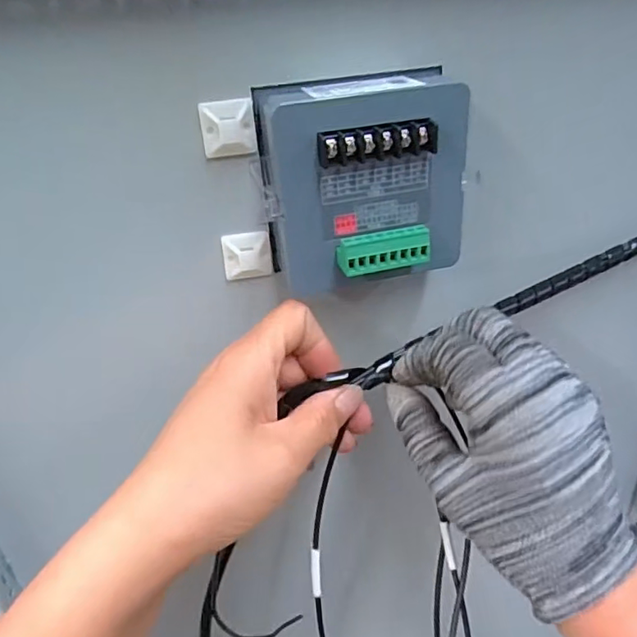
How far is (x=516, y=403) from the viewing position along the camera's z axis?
22.8 centimetres

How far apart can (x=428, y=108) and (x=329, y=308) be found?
11.6 centimetres

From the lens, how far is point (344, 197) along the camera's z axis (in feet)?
0.850

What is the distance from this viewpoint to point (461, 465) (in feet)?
0.824

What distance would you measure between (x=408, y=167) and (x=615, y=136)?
180mm

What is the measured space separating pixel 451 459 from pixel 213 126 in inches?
7.28

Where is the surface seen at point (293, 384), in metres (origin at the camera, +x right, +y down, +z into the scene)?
(-0.013, 0.033, 0.286)

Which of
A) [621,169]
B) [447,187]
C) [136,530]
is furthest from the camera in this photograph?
[621,169]

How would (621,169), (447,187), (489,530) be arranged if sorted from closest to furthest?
(489,530) < (447,187) < (621,169)

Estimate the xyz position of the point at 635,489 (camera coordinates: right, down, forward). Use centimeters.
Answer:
(27.2, 14.7, 48.2)

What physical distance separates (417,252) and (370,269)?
2.4cm

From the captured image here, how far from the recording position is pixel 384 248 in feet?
0.856

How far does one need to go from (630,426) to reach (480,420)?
0.298 meters

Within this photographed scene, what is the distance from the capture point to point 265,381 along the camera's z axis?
25.1 cm

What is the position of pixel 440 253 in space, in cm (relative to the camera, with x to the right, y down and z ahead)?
(6.3, -3.3, 28.8)

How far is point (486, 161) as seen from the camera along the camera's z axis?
36.2 cm

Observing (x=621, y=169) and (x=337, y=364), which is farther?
(x=621, y=169)

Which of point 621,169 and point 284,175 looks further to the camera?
point 621,169

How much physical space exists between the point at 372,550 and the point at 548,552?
9.10 inches

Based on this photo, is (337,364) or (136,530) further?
(337,364)

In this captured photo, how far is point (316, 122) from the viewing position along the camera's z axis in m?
0.239

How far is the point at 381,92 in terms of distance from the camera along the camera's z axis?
0.802 ft

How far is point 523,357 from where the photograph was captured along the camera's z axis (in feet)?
0.807
